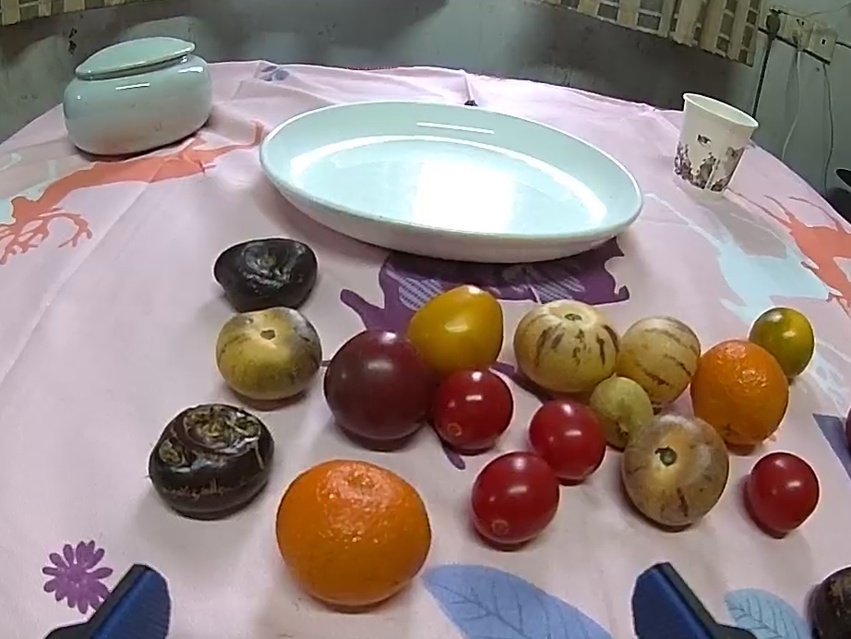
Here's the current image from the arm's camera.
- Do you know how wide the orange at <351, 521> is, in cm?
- About 4.3 centimetres.
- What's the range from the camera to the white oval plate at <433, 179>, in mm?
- It's 376 millimetres away.
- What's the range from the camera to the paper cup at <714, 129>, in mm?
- The camera is 385 millimetres from the paper cup at <714, 129>.
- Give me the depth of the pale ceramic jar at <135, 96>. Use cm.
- I'd estimate 37.2 centimetres.
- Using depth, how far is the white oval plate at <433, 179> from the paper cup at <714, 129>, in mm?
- 254 millimetres
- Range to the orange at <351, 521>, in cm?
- About 15.2 centimetres from the camera.
